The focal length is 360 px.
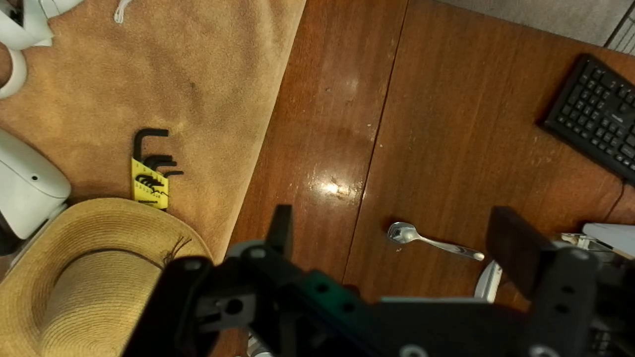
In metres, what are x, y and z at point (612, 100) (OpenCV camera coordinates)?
(0.501, -0.135, 0.623)

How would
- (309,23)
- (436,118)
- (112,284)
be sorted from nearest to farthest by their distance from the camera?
(112,284)
(309,23)
(436,118)

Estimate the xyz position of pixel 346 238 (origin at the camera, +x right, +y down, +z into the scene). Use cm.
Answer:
(4.6, 10.3, 63.2)

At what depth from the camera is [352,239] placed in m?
0.63

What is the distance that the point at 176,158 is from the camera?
539 millimetres

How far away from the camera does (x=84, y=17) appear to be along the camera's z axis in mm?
473

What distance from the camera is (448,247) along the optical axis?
658 millimetres

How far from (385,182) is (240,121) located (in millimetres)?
258

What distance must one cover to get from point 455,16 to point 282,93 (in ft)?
0.96

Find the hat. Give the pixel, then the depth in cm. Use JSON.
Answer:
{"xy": [94, 297], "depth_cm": 45.9}

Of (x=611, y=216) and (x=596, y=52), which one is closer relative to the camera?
(x=596, y=52)

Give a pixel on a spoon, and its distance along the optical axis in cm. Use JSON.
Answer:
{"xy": [427, 240], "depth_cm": 64.5}

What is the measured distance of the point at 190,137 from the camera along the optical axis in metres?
0.54

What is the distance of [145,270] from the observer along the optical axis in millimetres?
510

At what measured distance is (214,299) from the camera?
0.352 ft

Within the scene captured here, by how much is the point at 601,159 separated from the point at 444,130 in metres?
0.30

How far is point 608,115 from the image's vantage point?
62.8 cm

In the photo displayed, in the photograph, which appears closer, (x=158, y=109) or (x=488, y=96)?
(x=158, y=109)

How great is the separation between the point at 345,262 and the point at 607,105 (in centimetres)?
52.6

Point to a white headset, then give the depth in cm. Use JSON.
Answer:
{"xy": [31, 184], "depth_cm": 45.2}
